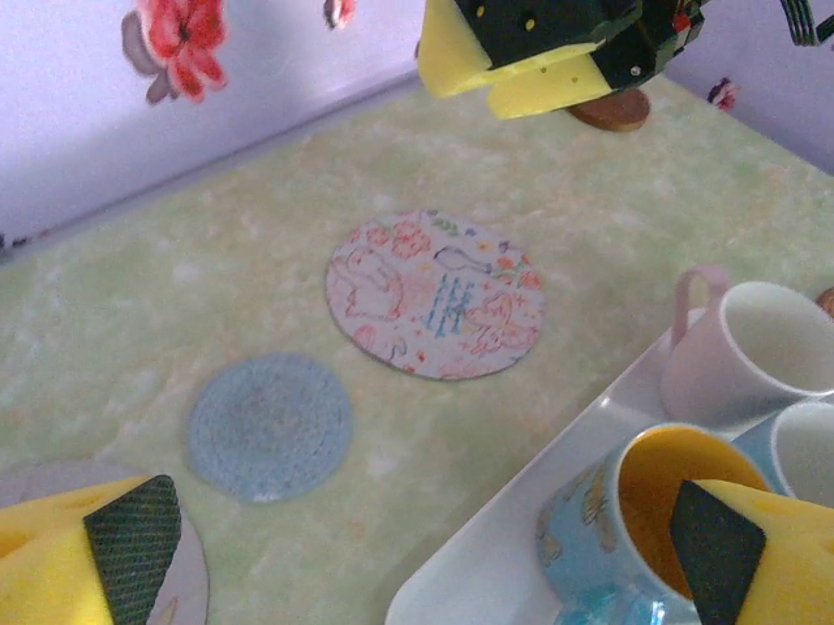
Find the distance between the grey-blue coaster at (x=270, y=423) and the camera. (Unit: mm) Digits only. 343
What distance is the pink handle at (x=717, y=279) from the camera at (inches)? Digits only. 13.7
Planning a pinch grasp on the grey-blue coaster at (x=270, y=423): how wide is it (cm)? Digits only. 10.6
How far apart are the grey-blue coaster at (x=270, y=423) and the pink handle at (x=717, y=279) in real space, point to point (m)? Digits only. 0.320
